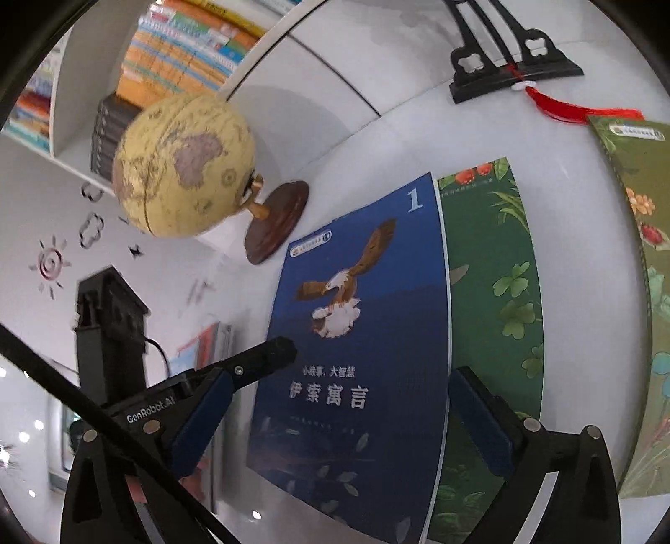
Prompt: What distance separates the spot at pixel 284,372 from the green book @ 490,293 in inches?
Response: roughly 6.1 inches

Prompt: Checking: how far is the green book @ 490,293 from my camera right now in inches?
Response: roughly 4.4 inches

Prompt: What distance separates the spot at pixel 159,250 from the spot at pixel 326,348 in inches?
Response: roughly 69.2 inches

Prompt: Camera distance of the spot at pixel 326,348 in inches?
Response: roughly 6.8 inches

Prompt: Checking: how far is the spot at pixel 189,447 from my camera right now in inches?
Response: roughly 2.4 inches

Prompt: which is nearer, the spot at pixel 274,221 or the spot at pixel 484,206
Response: the spot at pixel 484,206

Prompt: quick q: the spot at pixel 284,372 farther from cam than the spot at pixel 159,250? Write 1 for yes and 0 for no.
Response: 0

